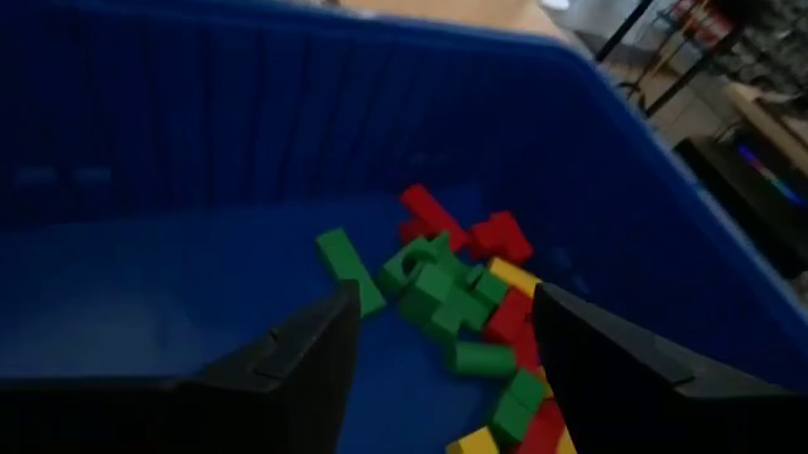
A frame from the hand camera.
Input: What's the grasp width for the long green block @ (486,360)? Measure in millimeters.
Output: 28 mm
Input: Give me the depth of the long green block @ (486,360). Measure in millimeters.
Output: 372 mm
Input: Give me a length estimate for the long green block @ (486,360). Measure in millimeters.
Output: 66 mm
